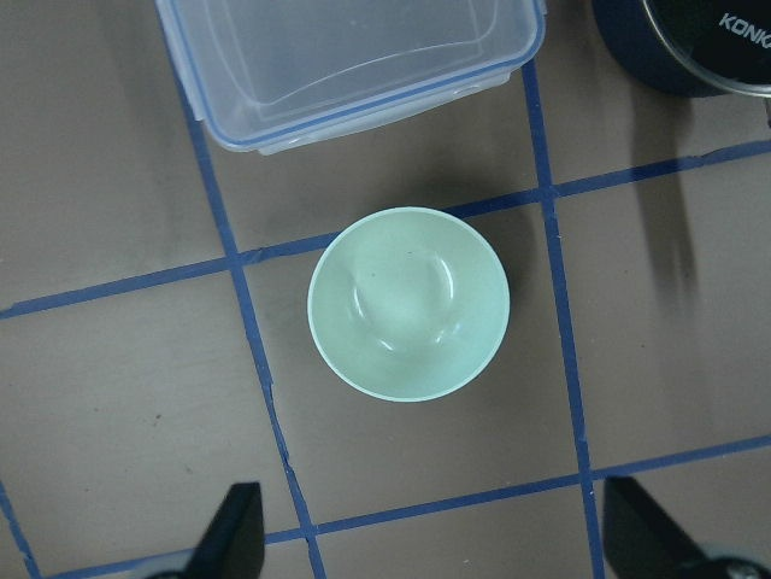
[request] Is the gripper lined up with the green bowl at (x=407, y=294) to within 14 millimetres?
(A) No (B) Yes
[reply] A
[request] Would a 100 millimetres advance of the TCP along its approach vector fall short of the green bowl?
(A) Yes (B) No
[reply] A
